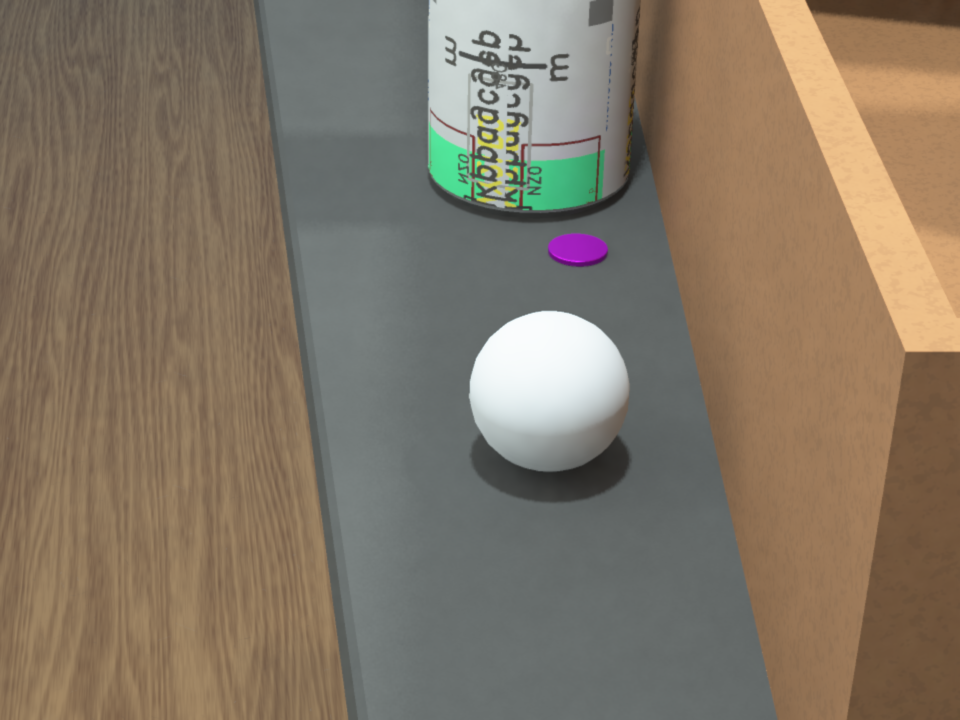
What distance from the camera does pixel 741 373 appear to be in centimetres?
43.8

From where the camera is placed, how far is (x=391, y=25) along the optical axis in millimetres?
726

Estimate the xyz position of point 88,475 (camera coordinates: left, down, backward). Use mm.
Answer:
(431, 127, -2040)

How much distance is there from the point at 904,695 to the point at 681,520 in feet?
0.430

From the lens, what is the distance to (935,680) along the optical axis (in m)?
0.321

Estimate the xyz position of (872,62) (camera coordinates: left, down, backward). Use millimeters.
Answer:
(-147, -112, -694)

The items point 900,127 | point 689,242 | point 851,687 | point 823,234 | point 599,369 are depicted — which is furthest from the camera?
point 900,127

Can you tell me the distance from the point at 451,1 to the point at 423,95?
11.2 cm

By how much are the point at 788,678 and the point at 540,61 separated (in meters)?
0.238

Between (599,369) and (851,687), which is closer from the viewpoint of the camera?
(851,687)

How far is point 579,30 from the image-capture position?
55.2cm

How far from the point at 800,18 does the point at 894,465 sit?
14.3cm

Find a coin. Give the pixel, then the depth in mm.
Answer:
[577,250], 564 mm

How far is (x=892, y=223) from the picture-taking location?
323 millimetres

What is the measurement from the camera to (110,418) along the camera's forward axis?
213.8 centimetres

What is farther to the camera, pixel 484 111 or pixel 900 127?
pixel 900 127

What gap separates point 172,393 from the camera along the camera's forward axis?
218.6 cm

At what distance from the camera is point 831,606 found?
0.338 m
